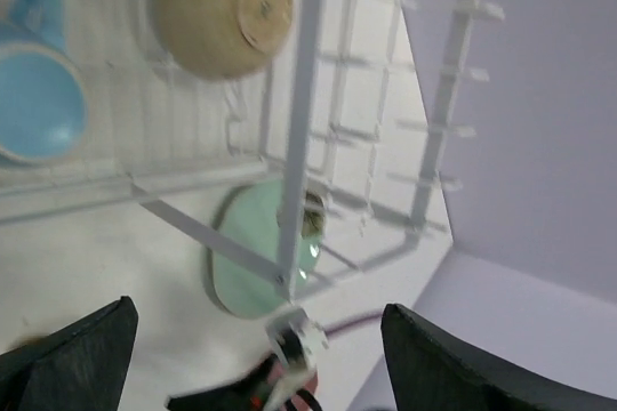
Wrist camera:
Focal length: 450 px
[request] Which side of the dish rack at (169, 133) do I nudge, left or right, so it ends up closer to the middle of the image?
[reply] left
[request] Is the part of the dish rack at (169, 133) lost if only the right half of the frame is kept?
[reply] yes
